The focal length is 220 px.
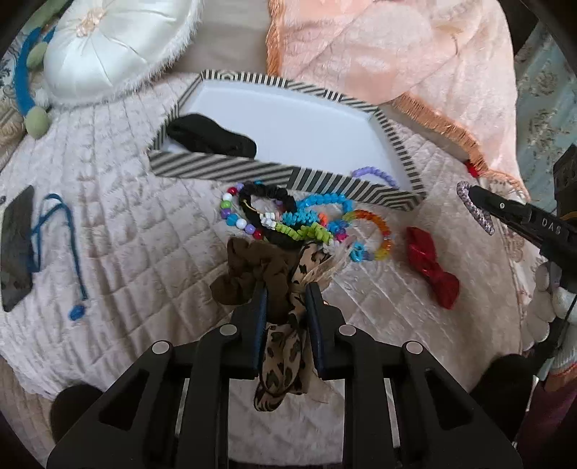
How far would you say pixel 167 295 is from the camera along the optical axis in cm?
15.0

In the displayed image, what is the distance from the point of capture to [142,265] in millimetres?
156

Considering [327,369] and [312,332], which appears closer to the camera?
[327,369]

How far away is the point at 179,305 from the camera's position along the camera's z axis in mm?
149

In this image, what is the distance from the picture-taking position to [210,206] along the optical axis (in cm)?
20.1

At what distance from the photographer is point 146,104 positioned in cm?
26.4

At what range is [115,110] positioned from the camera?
0.242 meters

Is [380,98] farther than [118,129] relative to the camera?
Yes

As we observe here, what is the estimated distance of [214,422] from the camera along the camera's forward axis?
1.56 inches

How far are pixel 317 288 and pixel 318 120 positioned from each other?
300 millimetres

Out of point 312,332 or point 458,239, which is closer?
point 312,332

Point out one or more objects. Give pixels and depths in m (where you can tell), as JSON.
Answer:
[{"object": "red sequin bow", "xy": [431, 267], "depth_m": 0.202}, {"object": "white round cushion", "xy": [111, 47]}, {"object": "grey-purple braided hair tie", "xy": [474, 209]}, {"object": "brown scrunchie", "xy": [252, 274], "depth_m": 0.136}, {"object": "striped-rim tray", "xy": [224, 169], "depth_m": 0.203}, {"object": "purple bead bracelet", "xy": [375, 175]}]

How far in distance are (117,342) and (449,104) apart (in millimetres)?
682

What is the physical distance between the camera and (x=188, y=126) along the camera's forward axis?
0.630 ft

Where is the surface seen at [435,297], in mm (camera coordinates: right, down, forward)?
(176, 72, 211)

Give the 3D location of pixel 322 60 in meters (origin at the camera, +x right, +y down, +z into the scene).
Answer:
(0.075, -0.357, 0.345)

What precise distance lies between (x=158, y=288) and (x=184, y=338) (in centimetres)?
4.4

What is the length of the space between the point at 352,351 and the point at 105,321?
0.575 feet
